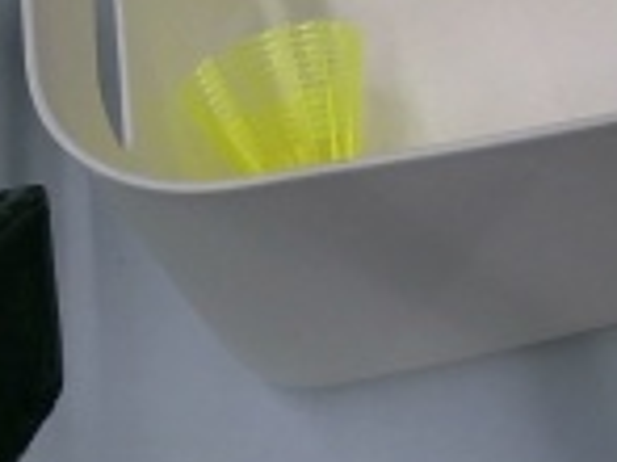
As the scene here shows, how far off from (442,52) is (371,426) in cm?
14.3

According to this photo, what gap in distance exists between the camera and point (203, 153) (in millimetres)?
277

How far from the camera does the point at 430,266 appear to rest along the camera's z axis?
204 millimetres

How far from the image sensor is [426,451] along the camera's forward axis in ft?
0.925

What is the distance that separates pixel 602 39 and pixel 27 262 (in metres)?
0.294

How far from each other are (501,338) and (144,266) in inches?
5.01

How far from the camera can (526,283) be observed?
8.81 inches

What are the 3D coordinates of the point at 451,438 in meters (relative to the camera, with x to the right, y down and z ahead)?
(0.044, 0.063, 0.283)

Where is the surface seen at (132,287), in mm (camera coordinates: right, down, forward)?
(-58, 18, 319)

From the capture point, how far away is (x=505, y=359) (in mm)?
291

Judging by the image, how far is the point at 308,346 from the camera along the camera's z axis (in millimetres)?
247

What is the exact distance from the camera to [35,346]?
3.51 inches

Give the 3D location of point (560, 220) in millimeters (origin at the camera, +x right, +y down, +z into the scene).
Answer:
(54, -2, 192)

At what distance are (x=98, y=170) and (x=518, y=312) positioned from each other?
0.128m

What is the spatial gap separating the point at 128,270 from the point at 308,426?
0.083 metres

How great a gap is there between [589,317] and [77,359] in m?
0.164

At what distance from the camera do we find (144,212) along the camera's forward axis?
6.77 inches

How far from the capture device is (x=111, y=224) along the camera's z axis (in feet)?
1.084
